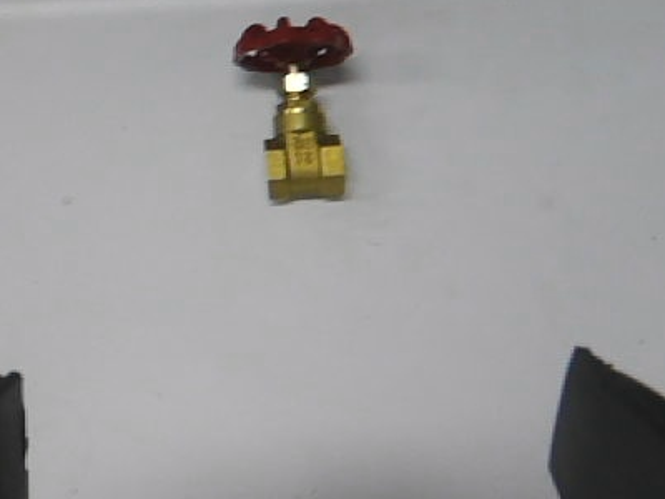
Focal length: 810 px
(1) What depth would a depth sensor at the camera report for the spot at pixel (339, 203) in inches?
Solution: 14.3 in, roughly.
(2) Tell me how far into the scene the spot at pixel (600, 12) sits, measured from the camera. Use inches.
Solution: I'd estimate 15.7 in.
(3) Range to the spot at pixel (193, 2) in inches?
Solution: 15.5 in, roughly.
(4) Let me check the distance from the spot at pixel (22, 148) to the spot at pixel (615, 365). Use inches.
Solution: Estimated: 10.9 in.
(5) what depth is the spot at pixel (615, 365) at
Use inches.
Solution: Estimated at 13.6 in.
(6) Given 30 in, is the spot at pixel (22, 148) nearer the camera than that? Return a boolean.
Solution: True
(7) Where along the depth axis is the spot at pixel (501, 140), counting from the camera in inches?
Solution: I'd say 14.8 in.
